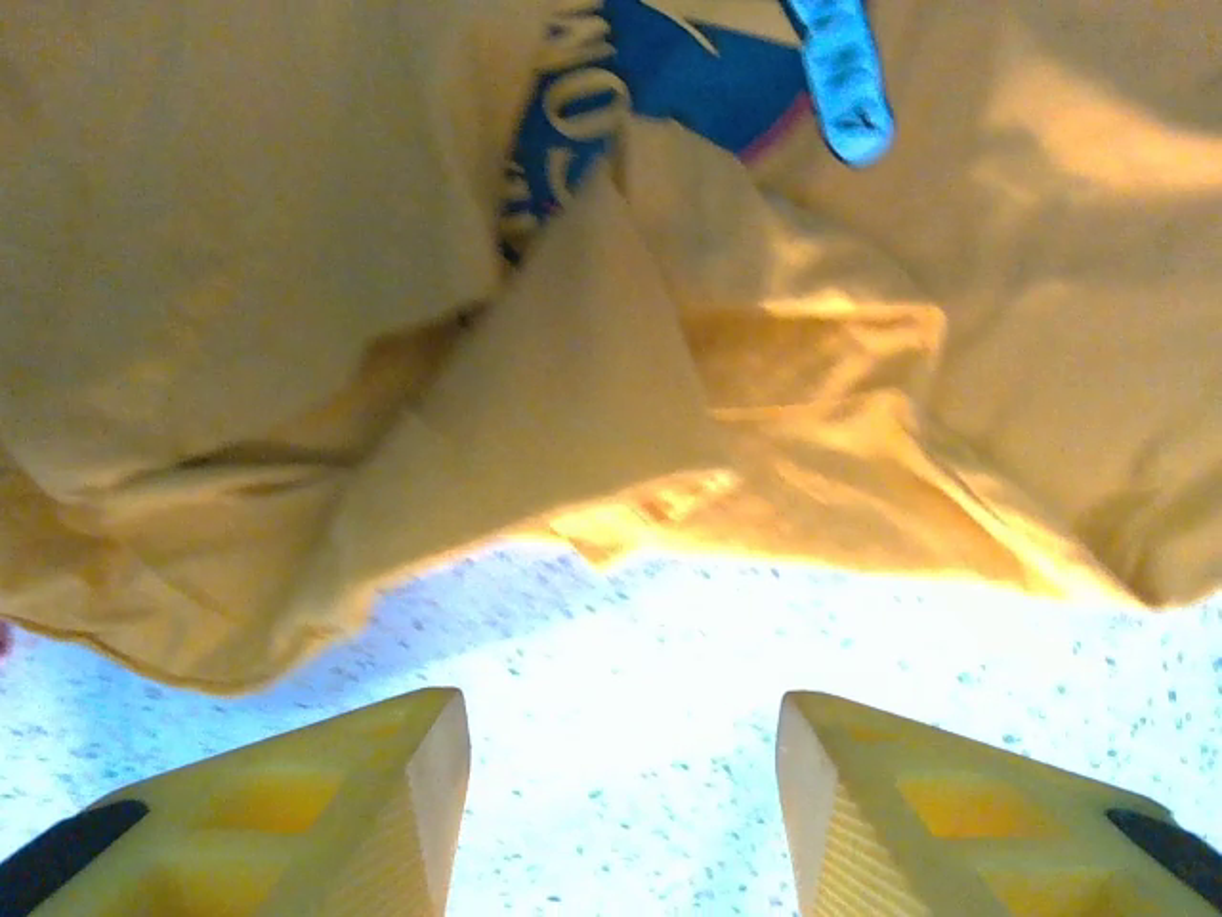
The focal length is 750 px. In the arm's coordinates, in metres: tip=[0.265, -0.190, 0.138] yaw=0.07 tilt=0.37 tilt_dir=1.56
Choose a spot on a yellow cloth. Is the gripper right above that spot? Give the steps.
Yellow cloth: pixel (287, 390)
Where the gripper would land: (610, 542)
Gap right in the image ≈ -0.094 m
Gap up in the image ≈ 0.041 m
Image right, in the arm's axes = (cos(yaw), sin(yaw)) = (cos(0.07), sin(0.07)) = (0.998, 0.070)
Image up, in the arm's axes = (-sin(yaw), cos(yaw)) = (-0.070, 0.998)
Move = gap right × image right + gap up × image up = -0.094 × (0.998, 0.070) + 0.041 × (-0.070, 0.998) = (-0.097, 0.034) m
Target = tip + move = (0.265, -0.190) + (-0.097, 0.034) = (0.168, -0.156) m
Length of the move = √((-0.097)² + 0.034²) = 0.103 m
Lined up (within 0.02 m)? 0.103 ≥ 0.02, so no
